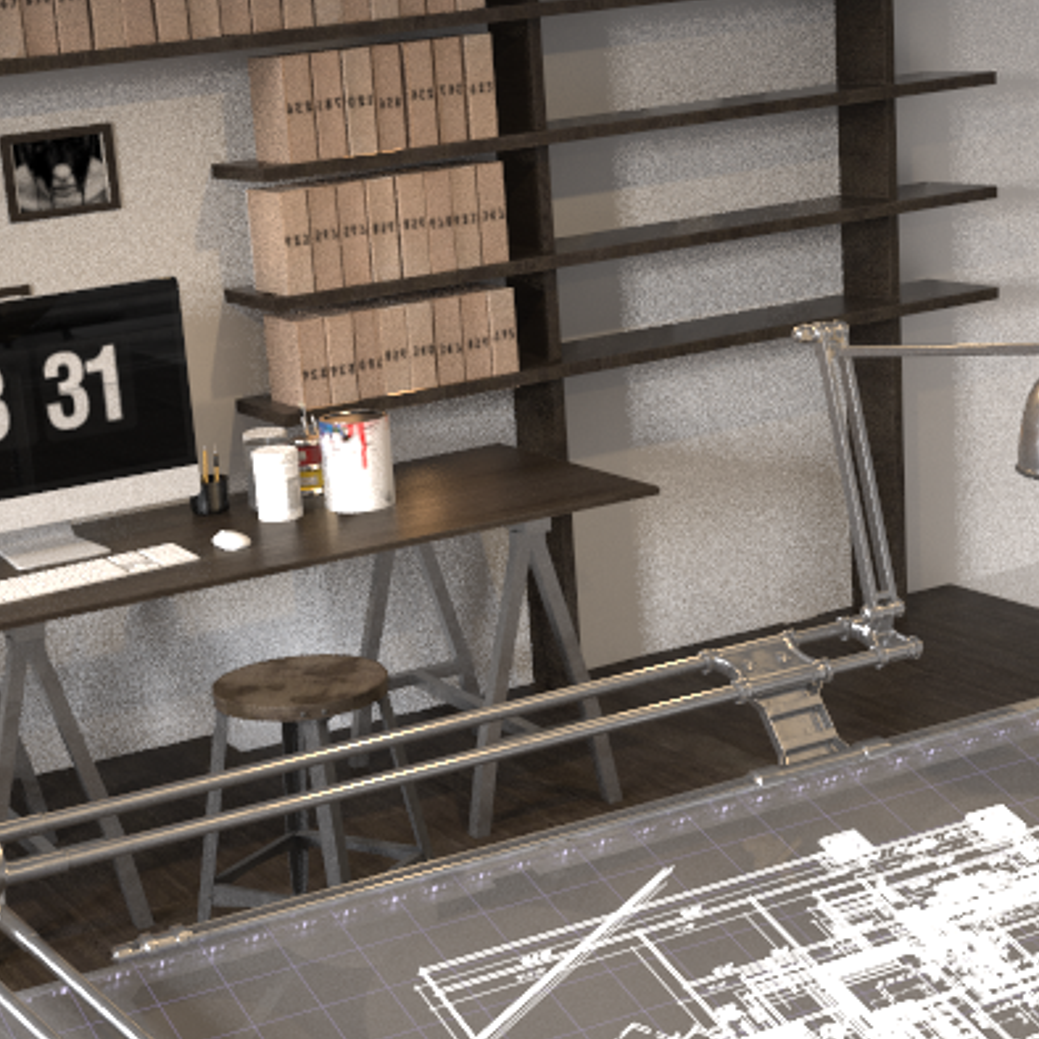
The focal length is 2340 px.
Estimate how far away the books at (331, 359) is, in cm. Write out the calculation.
Edge pixels: (321, 315), (330, 406)
Real size ≈ 20.2 cm
Size in the image = √((330 − 321)² + (406 − 315)²) = 91 px
Distance = focal length × real size ÷ size in the image = 2340 × 20.2 ÷ 91 = 519.4 cm
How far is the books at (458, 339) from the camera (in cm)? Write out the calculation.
Edge pixels: (459, 295), (466, 380)
Real size ≈ 19.5 cm
Size in the image = √((466 − 459)² + (380 − 295)²) = 85 px
Distance = focal length × real size ÷ size in the image = 2340 × 19.5 ÷ 85 = 536.8 cm
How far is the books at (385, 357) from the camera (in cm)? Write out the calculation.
Edge pixels: (378, 306), (386, 395)
Real size ≈ 19.8 cm
Size in the image = √((386 − 378)² + (395 − 306)²) = 89 px
Distance = focal length × real size ÷ size in the image = 2340 × 19.8 ÷ 89 = 520.6 cm
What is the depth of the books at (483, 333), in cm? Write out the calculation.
Edge pixels: (475, 290), (475, 379)
Real size ≈ 20.4 cm
Size in the image = 379 − 290 = 89 px
Distance = focal length × real size ÷ size in the image = 2340 × 20.4 ÷ 89 = 536.4 cm
